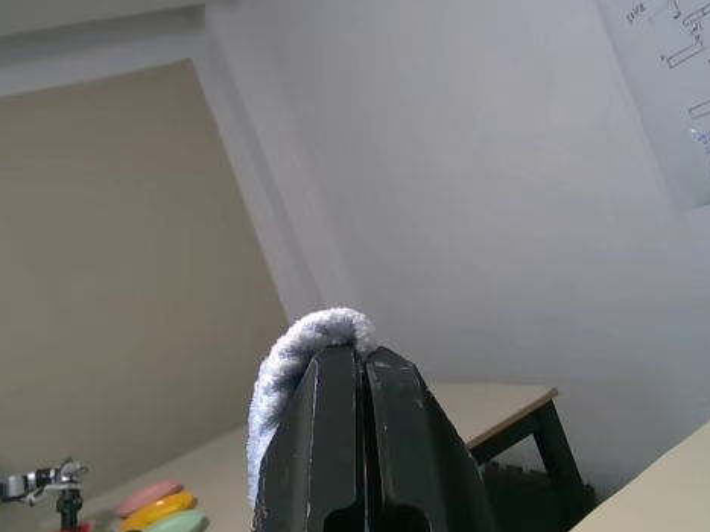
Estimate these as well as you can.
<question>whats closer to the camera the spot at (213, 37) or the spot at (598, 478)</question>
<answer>the spot at (598, 478)</answer>
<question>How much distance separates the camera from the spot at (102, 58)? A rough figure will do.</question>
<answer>2.1 meters</answer>
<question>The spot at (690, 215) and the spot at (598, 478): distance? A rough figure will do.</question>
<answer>0.8 meters</answer>
